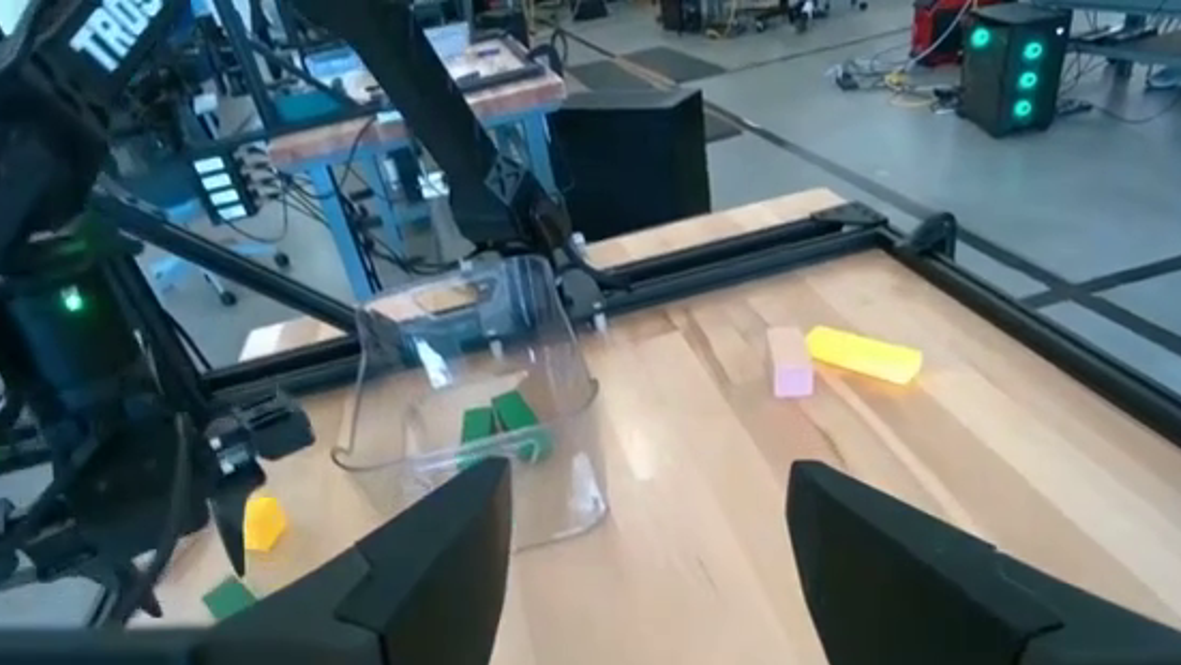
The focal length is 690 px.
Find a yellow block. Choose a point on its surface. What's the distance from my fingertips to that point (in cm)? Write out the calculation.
Where the fingertips would meet: pixel (649, 496), depth ≈ 10.9 cm
Yellow block: pixel (873, 357), depth ≈ 55.0 cm
Forward = object depth − fingertip depth = 55.0 − 10.9 = 44.1 cm
Right of the fingertips ≈ 22.3 cm
Down from the fingertips ≈ -3.6 cm
Total distance = √(forward² + right² + down²) = √(44.1² + 22.3² + (-3.6)²) = 49.5 cm
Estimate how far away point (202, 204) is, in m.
1.790
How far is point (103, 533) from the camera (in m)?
0.333
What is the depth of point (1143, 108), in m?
3.241
